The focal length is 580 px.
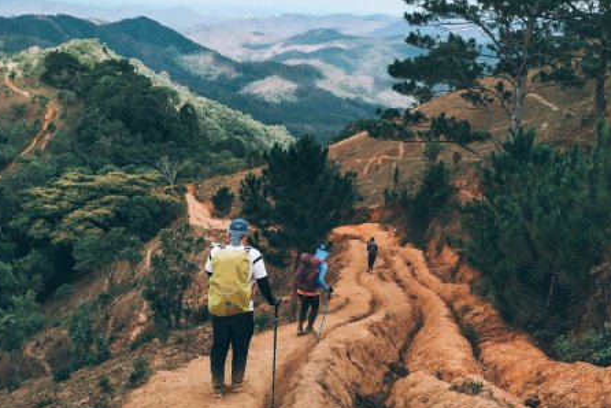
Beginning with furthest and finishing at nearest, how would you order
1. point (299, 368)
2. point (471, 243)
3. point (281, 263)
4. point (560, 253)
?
1. point (281, 263)
2. point (471, 243)
3. point (560, 253)
4. point (299, 368)

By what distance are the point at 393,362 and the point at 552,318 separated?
4409mm

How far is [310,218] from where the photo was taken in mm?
22518

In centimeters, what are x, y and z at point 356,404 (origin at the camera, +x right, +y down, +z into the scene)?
(96, 377, 1107)

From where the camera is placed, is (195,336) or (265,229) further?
(265,229)

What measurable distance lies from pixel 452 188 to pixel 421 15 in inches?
381

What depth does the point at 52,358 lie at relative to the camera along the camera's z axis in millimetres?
38982

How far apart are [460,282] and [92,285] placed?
36.2 metres

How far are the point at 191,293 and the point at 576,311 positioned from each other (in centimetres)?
2574

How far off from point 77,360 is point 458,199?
22439 mm

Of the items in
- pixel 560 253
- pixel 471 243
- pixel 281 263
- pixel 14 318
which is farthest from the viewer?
pixel 14 318

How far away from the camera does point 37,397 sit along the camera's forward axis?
1732 cm

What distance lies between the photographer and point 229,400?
9710 millimetres

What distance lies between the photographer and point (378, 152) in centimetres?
5307

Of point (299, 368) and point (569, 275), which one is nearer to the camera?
point (299, 368)

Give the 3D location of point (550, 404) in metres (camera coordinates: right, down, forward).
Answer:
(4.49, 3.69, 10.95)

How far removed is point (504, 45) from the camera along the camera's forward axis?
2929cm

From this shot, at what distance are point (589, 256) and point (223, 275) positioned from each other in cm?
926

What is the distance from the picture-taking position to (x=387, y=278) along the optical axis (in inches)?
960

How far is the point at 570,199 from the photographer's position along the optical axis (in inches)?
555

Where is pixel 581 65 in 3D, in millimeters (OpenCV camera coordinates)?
(13927, -7031, 29768)

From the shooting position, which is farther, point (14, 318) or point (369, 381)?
point (14, 318)

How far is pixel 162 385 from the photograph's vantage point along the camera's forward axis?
11.3 m
